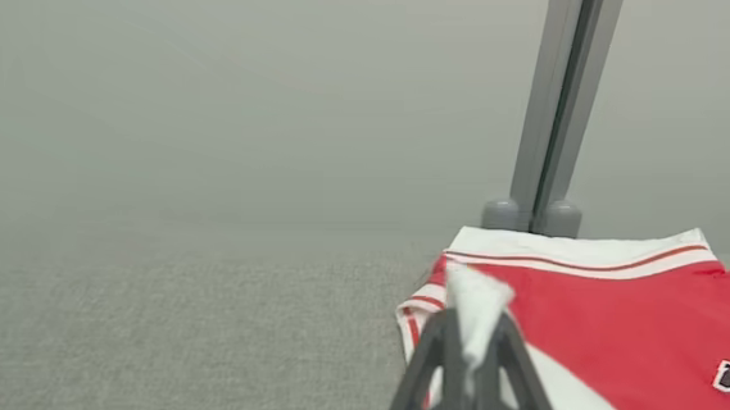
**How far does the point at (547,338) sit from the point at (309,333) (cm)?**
11.2 cm.

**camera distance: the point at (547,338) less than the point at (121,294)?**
Yes.

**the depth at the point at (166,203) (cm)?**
68.4 cm.

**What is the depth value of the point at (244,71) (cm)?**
60.5 cm.

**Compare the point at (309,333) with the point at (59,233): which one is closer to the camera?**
The point at (309,333).

